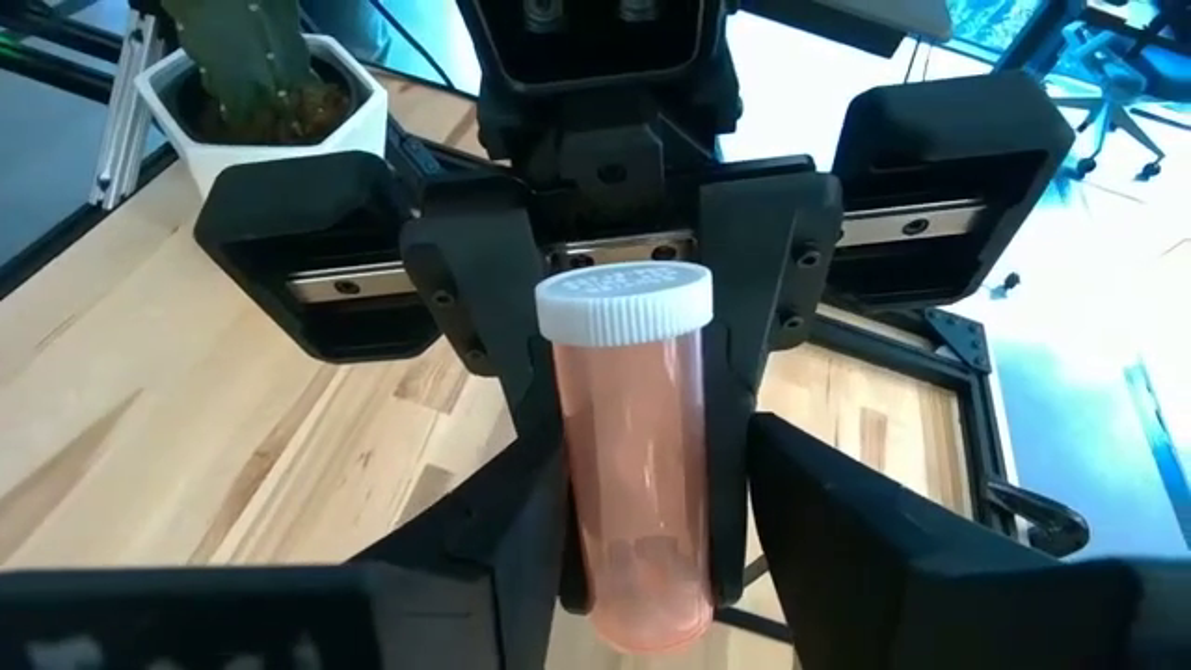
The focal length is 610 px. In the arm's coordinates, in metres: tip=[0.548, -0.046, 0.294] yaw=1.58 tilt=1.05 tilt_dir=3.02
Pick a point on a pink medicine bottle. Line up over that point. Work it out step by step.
Pink medicine bottle: pixel (626, 309)
Where the gripper would land: (665, 437)
Error right in the picture ~ -0.015 m
Error up in the picture ~ 0.001 m
Picture right, in the arm's axes = (cos(yaw), sin(yaw)) = (cos(1.58), sin(1.58)) = (-0.009, 1.000)
Picture up, in the arm's axes = (-sin(yaw), cos(yaw)) = (-1.000, -0.009)
Move = error right * picture right + error up * picture up = -0.015 * (-0.009, 1.000) + 0.001 * (-1.000, -0.009) = (-0.001, -0.015) m
Target = tip + move = (0.548, -0.046) + (-0.001, -0.015) = (0.547, -0.061) m
Distance to move = sqrt((-0.001)**2 + (-0.015)**2) = 0.015 m
Already lined up (within 0.02 m)? 0.015 < 0.02, so yes
